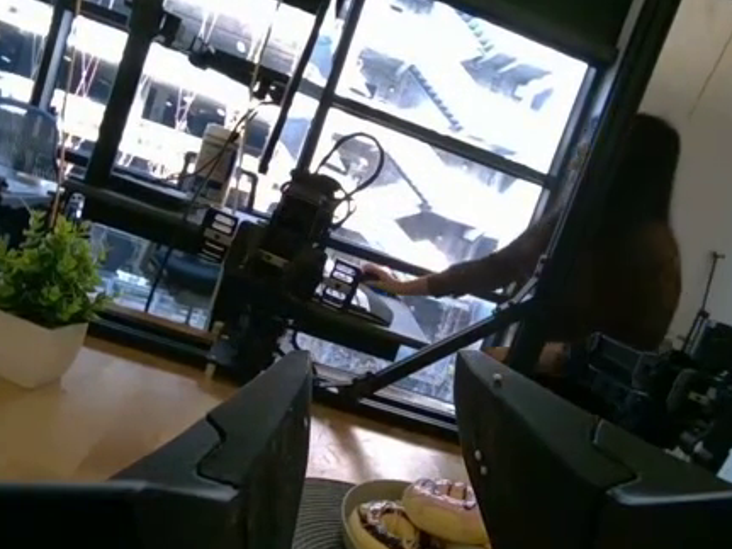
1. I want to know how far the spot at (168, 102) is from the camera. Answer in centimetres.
Close to 241.3 cm.
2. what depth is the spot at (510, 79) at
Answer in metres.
Estimated at 2.909 m.
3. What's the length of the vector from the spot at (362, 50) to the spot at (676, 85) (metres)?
approx 1.494 m
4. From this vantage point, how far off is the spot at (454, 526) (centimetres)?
Close to 47.6 cm.
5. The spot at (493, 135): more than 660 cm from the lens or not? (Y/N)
N
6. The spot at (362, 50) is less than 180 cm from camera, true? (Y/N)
N
